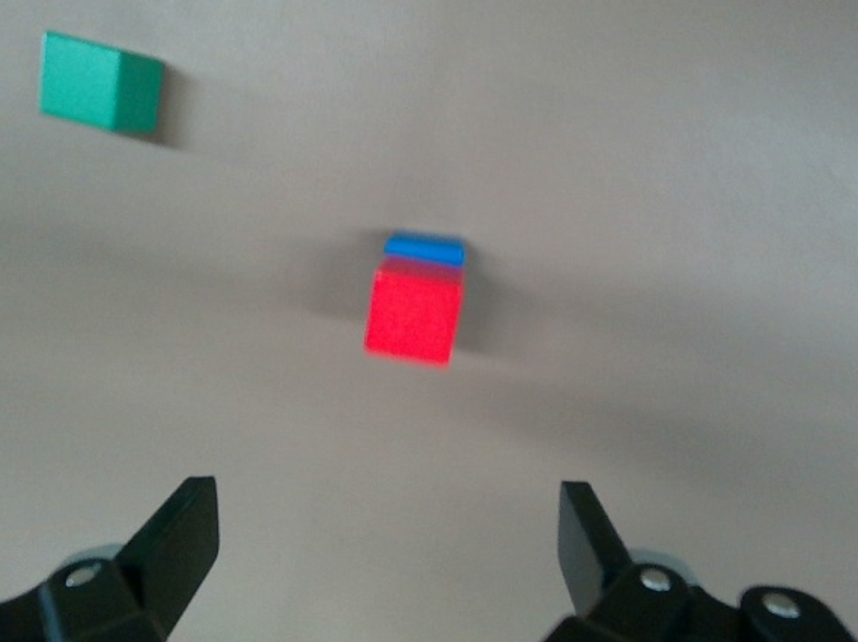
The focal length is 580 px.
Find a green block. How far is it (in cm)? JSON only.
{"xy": [95, 84], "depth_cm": 34.8}
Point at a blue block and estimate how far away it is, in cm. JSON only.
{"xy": [440, 250], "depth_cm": 36.7}
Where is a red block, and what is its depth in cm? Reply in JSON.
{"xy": [417, 295], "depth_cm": 31.3}
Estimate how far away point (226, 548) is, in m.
0.48
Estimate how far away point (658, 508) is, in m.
0.45
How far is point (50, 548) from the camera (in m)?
0.49
